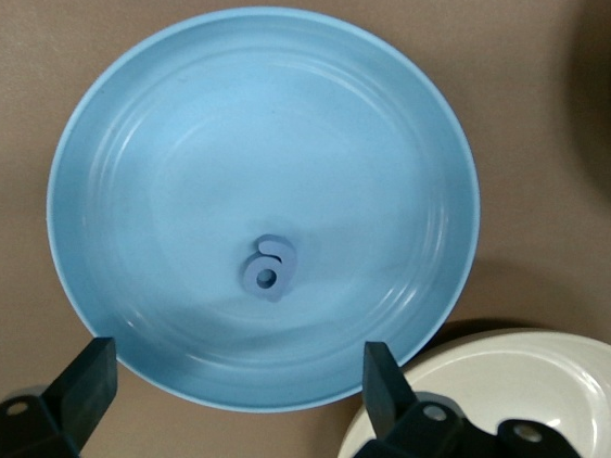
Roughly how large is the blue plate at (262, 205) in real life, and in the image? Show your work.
Actual size ≈ 19.1 cm
Edge pixels: (48, 209), (478, 209)
Apparent size = 478 - 48 = 430 px
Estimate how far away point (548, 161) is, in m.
0.208
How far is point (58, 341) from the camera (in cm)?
23.9
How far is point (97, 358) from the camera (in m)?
0.135
